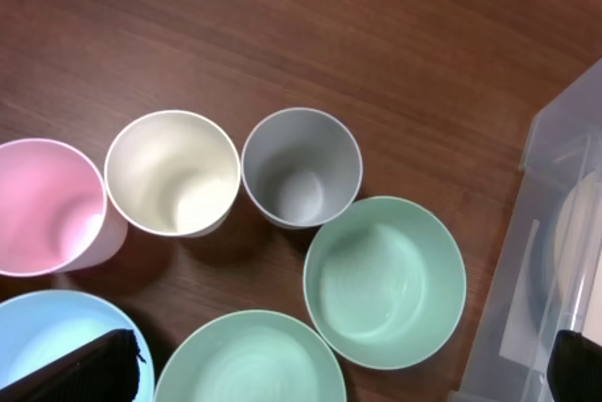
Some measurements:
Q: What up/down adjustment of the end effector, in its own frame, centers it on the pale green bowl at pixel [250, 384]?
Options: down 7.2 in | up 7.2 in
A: down 7.2 in
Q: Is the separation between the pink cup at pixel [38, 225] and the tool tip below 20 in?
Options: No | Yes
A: Yes
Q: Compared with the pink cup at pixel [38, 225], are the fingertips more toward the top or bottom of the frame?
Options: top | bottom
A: bottom
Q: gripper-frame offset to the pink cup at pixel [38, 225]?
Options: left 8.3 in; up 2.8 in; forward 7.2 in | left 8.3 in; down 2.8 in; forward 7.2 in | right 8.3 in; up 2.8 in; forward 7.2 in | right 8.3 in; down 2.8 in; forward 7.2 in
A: left 8.3 in; down 2.8 in; forward 7.2 in
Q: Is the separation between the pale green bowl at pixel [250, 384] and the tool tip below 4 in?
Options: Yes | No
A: No
